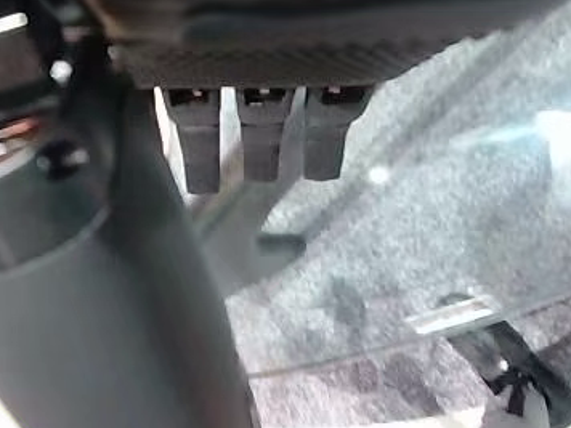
How long would a straight line from the spot at pixel 52,276 to the spot at pixel 546,371 be? Use mm. Leave out the unit.
686

How long would a straight line from the spot at pixel 151,39 to the spot at pixel 182,305 be? Use mm. Leave out the unit.
42

How long would a straight line from the spot at pixel 20,350 to the spot at pixel 499,26 be? Use mm. Leave out the unit.
80

What's the camera depth reading for the spot at pixel 137,246? Use mm. Leave out the unit.
70

